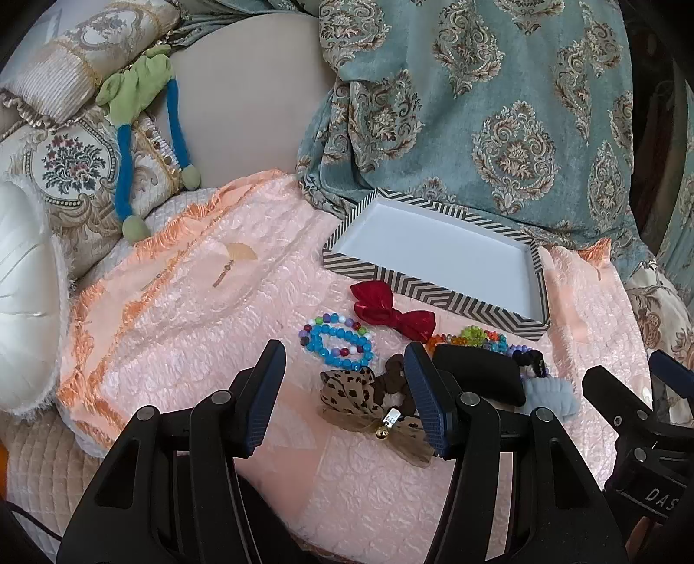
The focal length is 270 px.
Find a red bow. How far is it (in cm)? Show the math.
Pixel: (374, 308)
Opposite edges: (351, 286), (430, 337)
Span in pixels = sqrt((430 - 351)**2 + (337 - 286)**2) = 94 px
Real span ~ 11.1 cm
Distance from the camera = focal length * real span / span in pixels = 270 * 11.1 / 94 = 31.9 cm
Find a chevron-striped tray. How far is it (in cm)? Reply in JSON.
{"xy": [401, 239], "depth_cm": 43.7}
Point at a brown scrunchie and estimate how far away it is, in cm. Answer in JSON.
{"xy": [352, 396], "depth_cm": 21.3}
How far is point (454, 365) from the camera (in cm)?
23.7
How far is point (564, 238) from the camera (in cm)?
44.5
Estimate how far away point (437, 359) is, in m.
0.249
